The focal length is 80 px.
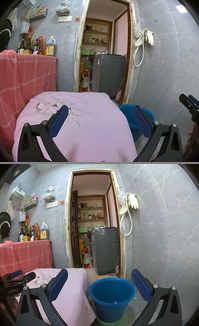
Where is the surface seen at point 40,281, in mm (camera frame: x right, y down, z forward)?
(-312, 185, 293)

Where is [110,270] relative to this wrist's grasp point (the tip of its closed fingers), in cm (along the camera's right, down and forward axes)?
(21.0, 42.1, 127.5)

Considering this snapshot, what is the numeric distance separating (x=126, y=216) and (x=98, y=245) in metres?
0.669

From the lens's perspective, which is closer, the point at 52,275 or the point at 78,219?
the point at 52,275

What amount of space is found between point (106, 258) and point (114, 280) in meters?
0.855

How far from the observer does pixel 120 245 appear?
3.394ft

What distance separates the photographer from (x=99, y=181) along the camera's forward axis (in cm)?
153.2

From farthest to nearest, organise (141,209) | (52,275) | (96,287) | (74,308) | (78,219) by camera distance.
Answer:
(78,219) > (141,209) > (96,287) > (52,275) > (74,308)

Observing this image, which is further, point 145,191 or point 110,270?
point 110,270

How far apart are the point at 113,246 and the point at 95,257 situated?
0.368m

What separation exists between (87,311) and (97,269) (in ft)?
3.660

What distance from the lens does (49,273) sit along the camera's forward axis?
1.419ft

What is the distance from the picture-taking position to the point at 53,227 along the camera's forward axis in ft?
2.768

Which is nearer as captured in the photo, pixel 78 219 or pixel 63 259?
pixel 63 259

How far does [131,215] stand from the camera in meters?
0.883

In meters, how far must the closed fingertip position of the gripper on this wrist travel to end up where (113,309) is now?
0.316

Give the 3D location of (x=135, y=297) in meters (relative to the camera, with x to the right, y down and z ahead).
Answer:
(0.434, 0.602, 0.688)

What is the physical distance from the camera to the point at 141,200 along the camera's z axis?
23.70 inches

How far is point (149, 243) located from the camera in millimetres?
616

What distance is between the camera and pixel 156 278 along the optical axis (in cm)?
49.8

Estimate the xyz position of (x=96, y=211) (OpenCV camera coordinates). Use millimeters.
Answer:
(-66, -1094, 2182)

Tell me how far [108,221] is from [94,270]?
1.383 meters

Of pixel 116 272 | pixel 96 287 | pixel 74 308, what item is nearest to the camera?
pixel 74 308

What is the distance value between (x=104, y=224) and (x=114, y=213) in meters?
0.616

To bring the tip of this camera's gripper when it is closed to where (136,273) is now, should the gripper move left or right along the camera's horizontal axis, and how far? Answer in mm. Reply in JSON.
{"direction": "right", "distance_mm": 51}

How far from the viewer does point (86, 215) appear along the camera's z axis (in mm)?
2105

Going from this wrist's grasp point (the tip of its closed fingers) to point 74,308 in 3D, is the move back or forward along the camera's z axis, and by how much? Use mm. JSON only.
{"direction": "forward", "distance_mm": 60}
